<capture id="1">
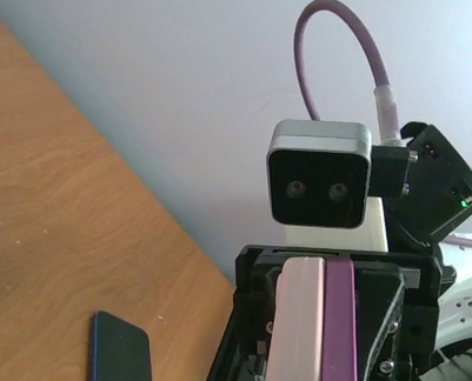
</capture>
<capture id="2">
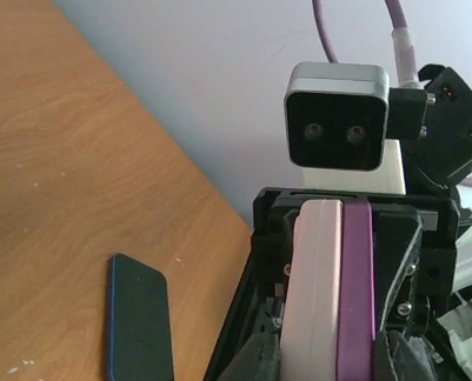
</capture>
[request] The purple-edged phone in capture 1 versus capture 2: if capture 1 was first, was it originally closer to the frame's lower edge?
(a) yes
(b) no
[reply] a
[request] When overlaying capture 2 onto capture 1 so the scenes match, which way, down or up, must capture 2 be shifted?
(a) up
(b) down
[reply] b
